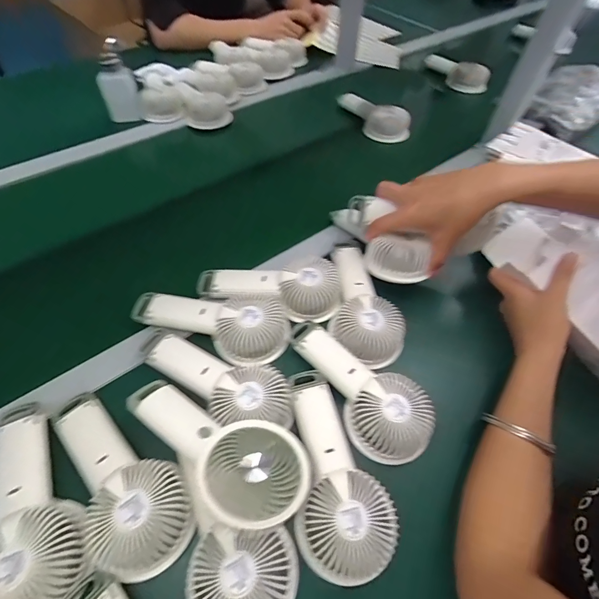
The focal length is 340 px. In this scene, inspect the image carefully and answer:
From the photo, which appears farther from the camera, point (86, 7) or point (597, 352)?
point (86, 7)

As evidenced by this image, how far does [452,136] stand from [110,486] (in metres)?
1.229

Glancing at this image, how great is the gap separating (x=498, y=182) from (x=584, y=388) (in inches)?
10.12

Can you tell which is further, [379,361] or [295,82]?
[295,82]

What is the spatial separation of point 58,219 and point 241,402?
60.6 cm

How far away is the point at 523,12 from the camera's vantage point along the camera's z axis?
126.8cm

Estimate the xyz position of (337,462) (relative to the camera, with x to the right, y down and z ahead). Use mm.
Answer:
(35, 152, 314)

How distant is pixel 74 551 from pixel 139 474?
7.0 centimetres

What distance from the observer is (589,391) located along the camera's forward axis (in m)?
0.385

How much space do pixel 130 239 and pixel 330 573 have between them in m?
0.663

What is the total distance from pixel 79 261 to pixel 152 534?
0.588 m

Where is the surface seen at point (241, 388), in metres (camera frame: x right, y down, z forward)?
(-0.058, 0.089, 0.341)

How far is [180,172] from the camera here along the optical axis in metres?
0.747

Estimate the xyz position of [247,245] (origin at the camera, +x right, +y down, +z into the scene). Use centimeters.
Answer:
(-11.0, -11.5, 72.3)

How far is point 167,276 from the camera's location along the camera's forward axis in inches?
29.80

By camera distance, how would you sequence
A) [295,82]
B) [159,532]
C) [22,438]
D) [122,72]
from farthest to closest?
[295,82] > [122,72] > [22,438] > [159,532]

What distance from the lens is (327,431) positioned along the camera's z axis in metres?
0.331

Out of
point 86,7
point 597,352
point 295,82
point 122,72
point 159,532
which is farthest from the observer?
point 86,7

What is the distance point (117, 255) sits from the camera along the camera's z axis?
27.87 inches

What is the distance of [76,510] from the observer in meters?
0.310

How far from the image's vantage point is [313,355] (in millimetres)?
378

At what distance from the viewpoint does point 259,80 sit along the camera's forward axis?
79.2 centimetres

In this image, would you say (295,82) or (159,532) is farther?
(295,82)
